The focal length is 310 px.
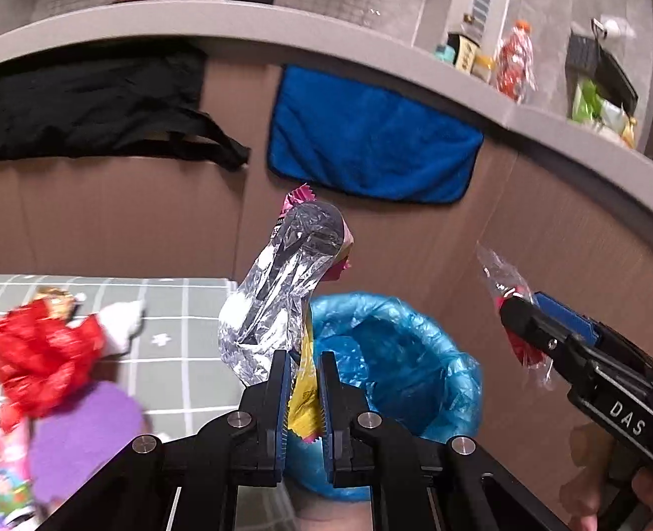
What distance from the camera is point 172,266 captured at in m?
0.493

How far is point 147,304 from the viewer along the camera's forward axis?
27.0cm

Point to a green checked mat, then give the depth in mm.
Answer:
[180,311], 278 mm

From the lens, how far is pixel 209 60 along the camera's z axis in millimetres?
327

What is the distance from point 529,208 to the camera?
41.1 cm

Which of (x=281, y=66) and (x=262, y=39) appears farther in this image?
(x=281, y=66)

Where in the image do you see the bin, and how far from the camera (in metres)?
(401, 356), 0.388 metres

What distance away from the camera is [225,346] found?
0.442ft

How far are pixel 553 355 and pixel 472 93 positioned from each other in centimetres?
43.4

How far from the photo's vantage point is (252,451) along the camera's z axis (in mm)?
65

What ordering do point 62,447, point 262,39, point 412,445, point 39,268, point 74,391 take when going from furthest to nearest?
point 39,268, point 262,39, point 74,391, point 62,447, point 412,445

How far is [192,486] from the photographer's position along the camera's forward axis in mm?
47

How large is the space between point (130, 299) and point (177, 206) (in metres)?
0.214

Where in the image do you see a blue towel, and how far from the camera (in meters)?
(371,140), 0.427 meters

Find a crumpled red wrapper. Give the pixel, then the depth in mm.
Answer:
(43, 356), 126 mm

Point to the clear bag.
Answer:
(501,281)

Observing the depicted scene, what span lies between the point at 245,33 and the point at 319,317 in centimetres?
37.0

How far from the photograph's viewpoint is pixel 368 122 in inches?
16.13

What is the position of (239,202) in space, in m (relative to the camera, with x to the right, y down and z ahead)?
(-0.134, -0.098, 0.458)

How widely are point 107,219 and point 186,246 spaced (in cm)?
15.2

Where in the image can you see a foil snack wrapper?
[285, 286]

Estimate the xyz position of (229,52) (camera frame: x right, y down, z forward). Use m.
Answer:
(-0.122, -0.290, 0.327)

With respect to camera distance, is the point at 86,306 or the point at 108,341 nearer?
the point at 108,341
